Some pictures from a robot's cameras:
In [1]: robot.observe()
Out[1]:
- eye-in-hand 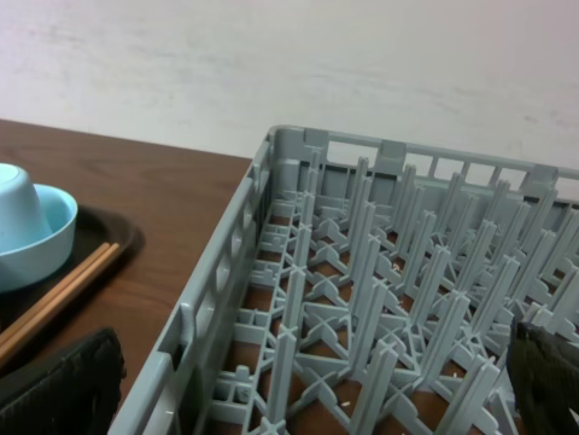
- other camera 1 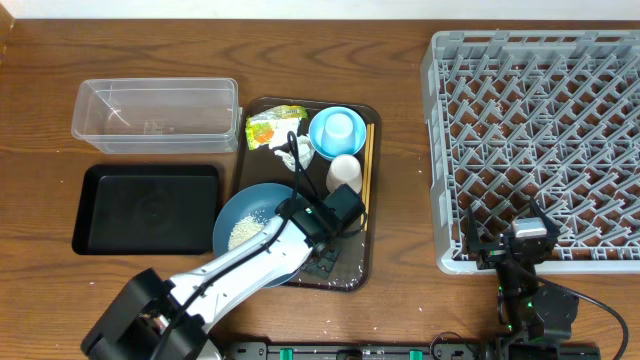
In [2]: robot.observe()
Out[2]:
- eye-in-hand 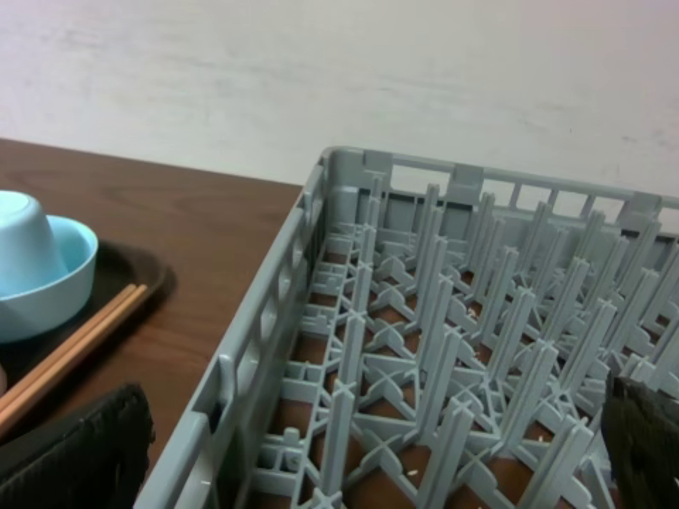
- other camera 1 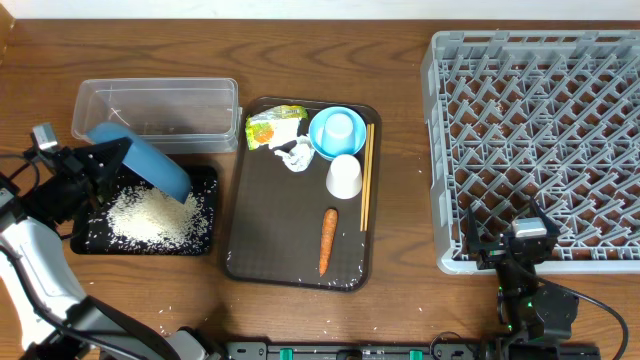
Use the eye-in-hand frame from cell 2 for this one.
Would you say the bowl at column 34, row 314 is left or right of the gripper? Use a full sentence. To center on the bowl at column 34, row 314, the arm must translate left.
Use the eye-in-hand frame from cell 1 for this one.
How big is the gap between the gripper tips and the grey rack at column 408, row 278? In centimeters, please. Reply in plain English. Distance from the fingertips to the grey rack at column 408, row 278: 29.8 centimeters.
